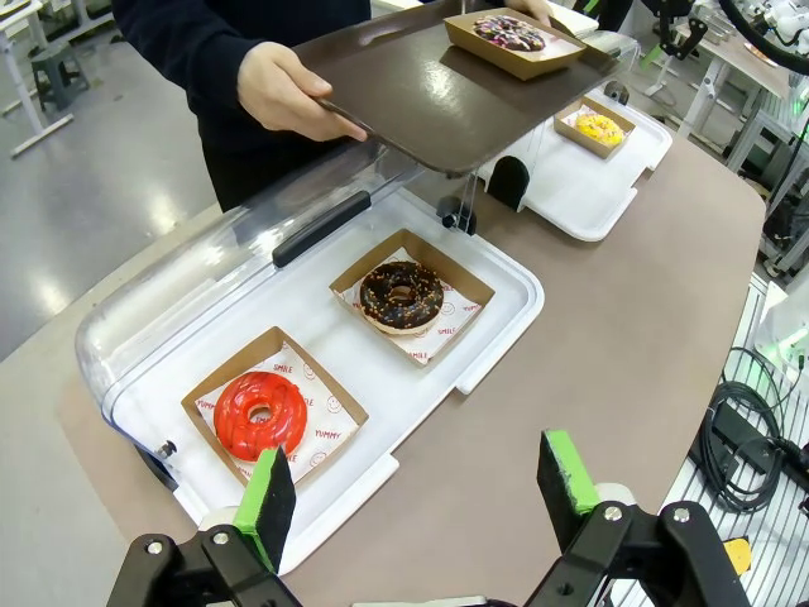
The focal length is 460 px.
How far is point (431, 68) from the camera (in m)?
0.457
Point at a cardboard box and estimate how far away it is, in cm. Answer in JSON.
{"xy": [563, 49], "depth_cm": 47.0}
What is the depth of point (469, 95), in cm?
42.9
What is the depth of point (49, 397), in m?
1.162
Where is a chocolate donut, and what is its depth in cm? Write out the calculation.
Pixel: (400, 294)
Opposite edges: (360, 298), (443, 298)
Apparent size = 443 − 360 = 83 px
Physical size ≈ 9.0 cm
Distance from the camera = focal length × physical size ÷ apparent size = 460 × 9.0 ÷ 83 = 49.9 cm
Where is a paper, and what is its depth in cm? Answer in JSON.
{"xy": [330, 424], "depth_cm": 44.2}
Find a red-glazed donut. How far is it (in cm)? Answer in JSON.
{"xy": [254, 391], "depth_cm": 42.1}
